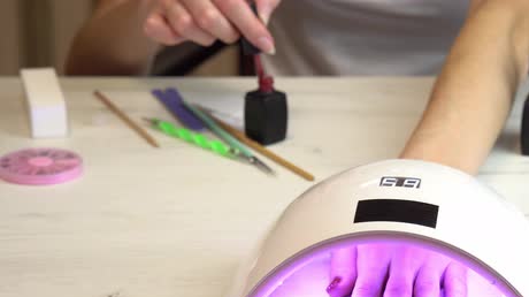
Query: closer to camera: the nail file @ x=45, y=103 or the white uv nail lamp @ x=409, y=222?
Result: The white uv nail lamp is closer to the camera.
Query: width of the green handled tool @ x=193, y=138? In centimeters, please.
Result: It's about 0.9 cm across.
Query: Next, the distance between the nail file @ x=45, y=103 and the green handled tool @ x=193, y=138. In centimeters, please.
Result: The distance is about 11.8 cm.
Query: width check, the nail file @ x=45, y=103 vs 1 cm: is it wider
Return a boolean.
Result: true
Query: the purple nail file @ x=178, y=107 how wide
In centimeters, please.
Result: It's about 1.5 cm across.
Query: Give me the range from the camera to the purple nail file @ x=178, y=107. In centimeters, please.
Result: The camera is 107.9 cm from the purple nail file @ x=178, y=107.
